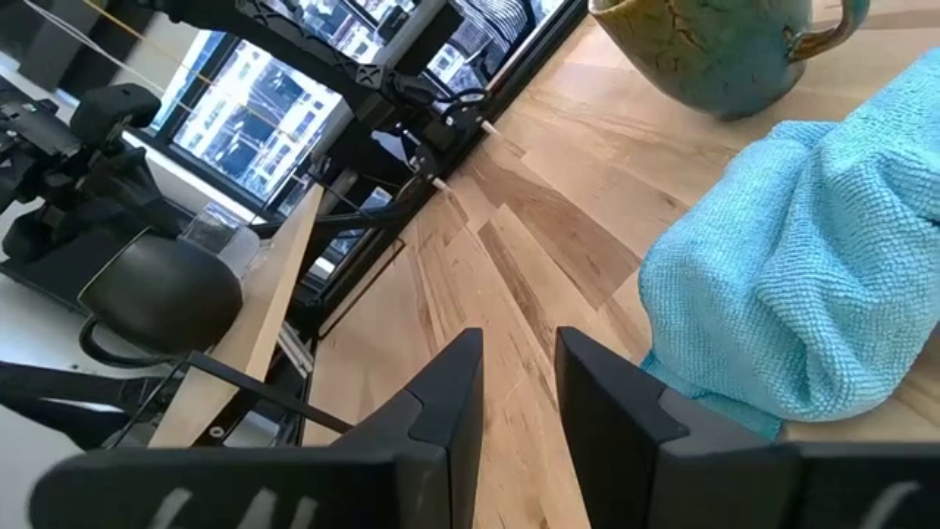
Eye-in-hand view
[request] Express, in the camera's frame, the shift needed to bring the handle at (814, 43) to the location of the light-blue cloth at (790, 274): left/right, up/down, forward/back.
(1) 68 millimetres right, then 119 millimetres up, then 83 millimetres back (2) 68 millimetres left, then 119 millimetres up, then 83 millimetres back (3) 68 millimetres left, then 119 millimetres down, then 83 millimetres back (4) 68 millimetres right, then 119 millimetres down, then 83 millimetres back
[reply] (3)
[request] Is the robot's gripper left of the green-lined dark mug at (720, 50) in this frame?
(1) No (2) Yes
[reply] (2)
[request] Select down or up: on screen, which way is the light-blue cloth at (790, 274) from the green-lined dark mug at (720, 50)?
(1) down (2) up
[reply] (1)
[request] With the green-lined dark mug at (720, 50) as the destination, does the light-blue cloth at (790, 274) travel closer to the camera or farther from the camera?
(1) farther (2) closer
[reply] (1)
